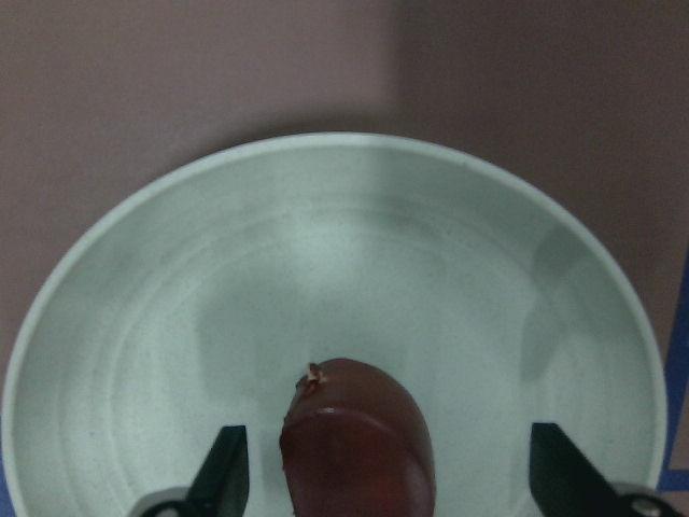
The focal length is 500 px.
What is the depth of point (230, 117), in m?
0.149
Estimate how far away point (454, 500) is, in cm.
18.3
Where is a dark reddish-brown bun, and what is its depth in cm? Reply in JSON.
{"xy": [361, 442], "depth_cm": 13.3}
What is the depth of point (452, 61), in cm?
14.7
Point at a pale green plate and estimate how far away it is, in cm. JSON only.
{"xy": [324, 248], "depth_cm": 15.6}
